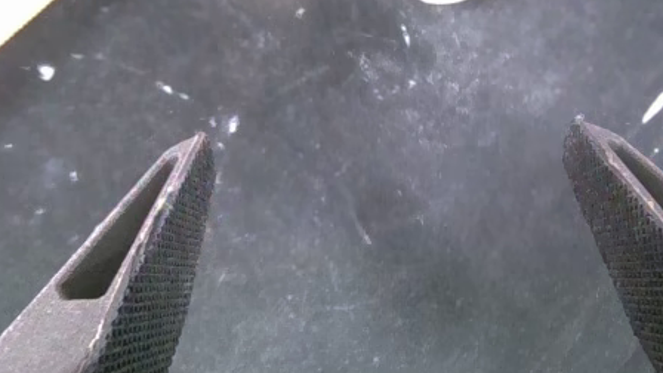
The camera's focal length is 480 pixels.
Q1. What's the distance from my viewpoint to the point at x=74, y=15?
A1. ~9 inches

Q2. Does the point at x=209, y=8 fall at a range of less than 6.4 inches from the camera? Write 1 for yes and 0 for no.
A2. 0

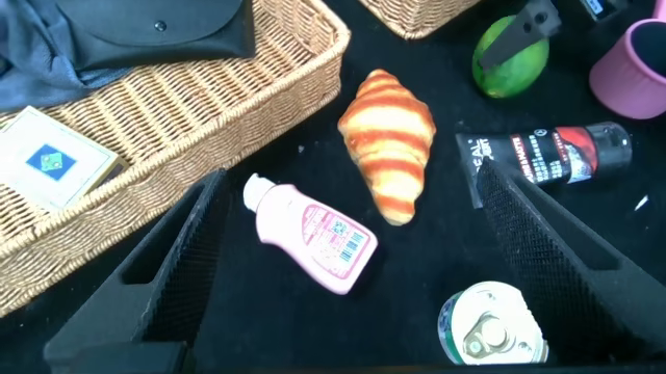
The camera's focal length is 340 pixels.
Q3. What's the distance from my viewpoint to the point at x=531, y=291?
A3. ~4 inches

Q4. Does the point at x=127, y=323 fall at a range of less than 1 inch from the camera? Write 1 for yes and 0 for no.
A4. 0

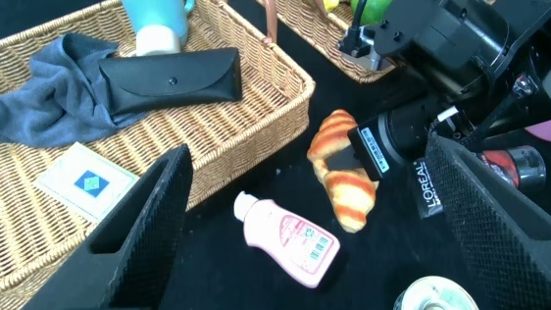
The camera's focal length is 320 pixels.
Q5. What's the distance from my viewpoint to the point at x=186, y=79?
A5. ~16 inches

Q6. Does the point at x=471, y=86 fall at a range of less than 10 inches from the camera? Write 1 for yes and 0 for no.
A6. 1

